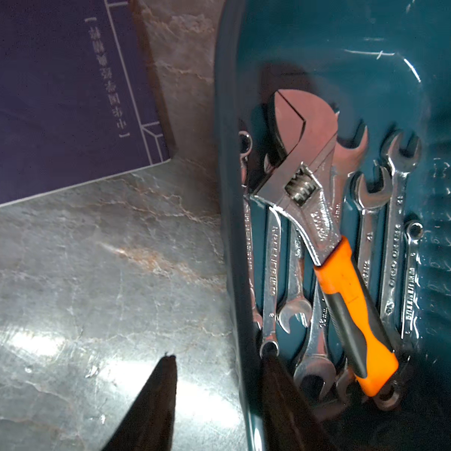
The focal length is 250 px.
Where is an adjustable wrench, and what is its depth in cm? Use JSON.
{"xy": [294, 190], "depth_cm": 13.5}
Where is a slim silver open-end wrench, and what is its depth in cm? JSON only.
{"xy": [402, 163], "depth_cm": 16.1}
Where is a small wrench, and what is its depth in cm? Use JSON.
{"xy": [270, 343], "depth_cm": 15.8}
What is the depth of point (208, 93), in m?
0.14
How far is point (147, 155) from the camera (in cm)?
12.4
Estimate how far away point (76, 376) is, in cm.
13.9
